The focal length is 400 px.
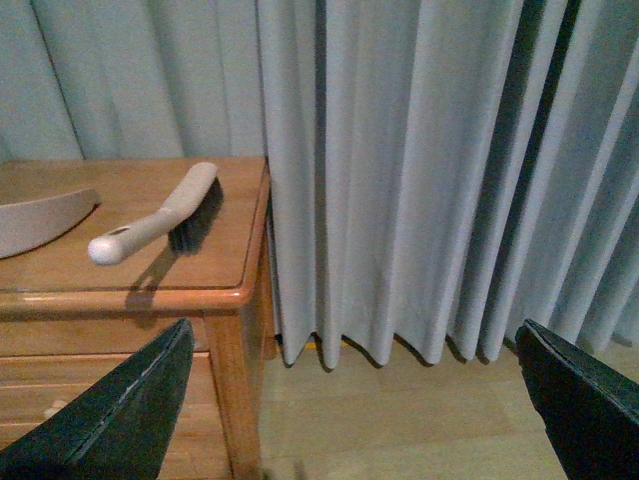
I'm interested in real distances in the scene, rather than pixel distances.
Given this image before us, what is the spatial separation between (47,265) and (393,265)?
2.075 ft

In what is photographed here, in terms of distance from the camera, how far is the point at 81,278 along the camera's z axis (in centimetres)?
40.9

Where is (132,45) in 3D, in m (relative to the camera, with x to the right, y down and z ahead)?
(-0.300, -0.319, 0.630)

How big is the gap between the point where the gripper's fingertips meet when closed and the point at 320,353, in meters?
1.013

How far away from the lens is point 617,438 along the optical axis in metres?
0.070

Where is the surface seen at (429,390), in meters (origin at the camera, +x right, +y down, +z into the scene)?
(0.270, 0.356, 0.970)

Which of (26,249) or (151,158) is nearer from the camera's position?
(26,249)

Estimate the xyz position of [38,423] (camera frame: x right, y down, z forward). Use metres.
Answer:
(-0.355, 0.225, 0.497)

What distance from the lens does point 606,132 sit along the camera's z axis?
710mm

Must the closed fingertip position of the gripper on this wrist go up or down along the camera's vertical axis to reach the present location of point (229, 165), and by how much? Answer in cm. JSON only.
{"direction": "up", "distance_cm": 16.0}

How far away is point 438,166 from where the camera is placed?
0.785 metres

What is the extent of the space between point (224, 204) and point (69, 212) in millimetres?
191

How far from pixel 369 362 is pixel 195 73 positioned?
31.17 inches

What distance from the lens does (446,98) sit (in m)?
0.711

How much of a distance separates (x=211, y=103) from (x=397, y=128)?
340 millimetres

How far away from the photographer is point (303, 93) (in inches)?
27.52

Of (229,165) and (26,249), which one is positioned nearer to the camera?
(26,249)

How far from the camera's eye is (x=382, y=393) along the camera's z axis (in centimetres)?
96.3

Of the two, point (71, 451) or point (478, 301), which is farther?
point (478, 301)

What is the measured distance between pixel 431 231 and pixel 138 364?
0.845 metres

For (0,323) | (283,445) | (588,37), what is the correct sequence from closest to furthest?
1. (0,323)
2. (588,37)
3. (283,445)

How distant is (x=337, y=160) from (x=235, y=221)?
0.924 ft

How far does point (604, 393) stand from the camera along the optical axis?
2.86 inches

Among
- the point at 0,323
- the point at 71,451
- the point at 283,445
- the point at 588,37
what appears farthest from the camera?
the point at 283,445

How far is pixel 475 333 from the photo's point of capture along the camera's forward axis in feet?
3.326

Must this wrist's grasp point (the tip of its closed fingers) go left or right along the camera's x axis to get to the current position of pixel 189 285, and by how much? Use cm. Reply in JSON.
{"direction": "left", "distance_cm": 14.0}

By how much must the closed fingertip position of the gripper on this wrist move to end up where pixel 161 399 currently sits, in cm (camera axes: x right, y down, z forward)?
(-4.2, 1.0, -1.6)
